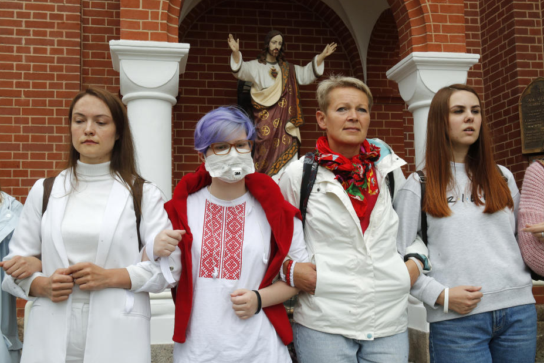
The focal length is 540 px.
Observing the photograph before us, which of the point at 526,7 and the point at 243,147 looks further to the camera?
the point at 526,7

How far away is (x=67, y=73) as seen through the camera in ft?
17.6

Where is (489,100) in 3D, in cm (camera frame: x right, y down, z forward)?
(268, -99, 668)

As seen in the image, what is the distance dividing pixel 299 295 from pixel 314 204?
395 millimetres

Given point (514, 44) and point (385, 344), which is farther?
point (514, 44)

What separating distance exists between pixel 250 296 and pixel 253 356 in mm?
231

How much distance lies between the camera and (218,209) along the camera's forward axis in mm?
2231

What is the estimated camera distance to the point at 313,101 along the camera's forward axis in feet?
22.9

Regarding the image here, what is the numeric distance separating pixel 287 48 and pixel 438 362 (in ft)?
17.2

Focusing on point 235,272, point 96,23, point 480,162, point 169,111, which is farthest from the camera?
point 96,23

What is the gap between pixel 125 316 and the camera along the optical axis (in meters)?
2.07

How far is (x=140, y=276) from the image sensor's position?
6.81ft

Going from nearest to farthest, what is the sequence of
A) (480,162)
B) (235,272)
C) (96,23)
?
(235,272)
(480,162)
(96,23)

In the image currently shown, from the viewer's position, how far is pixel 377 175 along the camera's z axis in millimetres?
2479

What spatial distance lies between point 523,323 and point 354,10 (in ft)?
17.9

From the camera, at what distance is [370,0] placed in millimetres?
7050

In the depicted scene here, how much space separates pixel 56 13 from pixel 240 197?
4.11 metres

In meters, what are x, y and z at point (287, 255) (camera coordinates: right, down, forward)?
(0.07, 0.31, 2.25)

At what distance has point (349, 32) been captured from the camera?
7.06 meters

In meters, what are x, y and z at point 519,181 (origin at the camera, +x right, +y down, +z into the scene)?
(2.87, 0.00, 6.27)

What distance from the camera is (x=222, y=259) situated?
2144 mm

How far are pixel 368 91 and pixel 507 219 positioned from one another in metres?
0.86
